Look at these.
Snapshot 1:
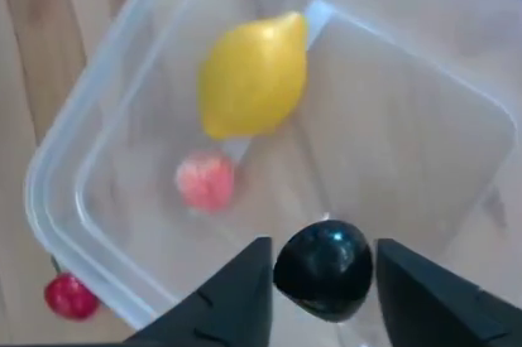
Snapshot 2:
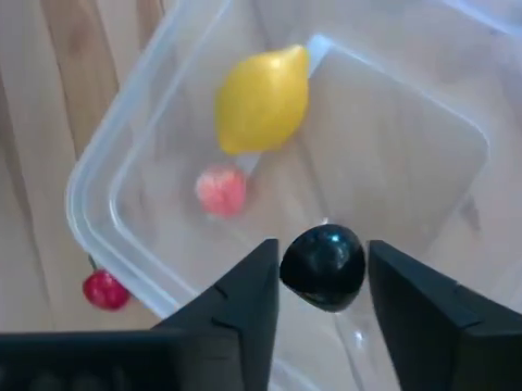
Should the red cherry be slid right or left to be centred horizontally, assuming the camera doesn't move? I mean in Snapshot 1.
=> Right.
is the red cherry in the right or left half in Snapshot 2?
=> Left.
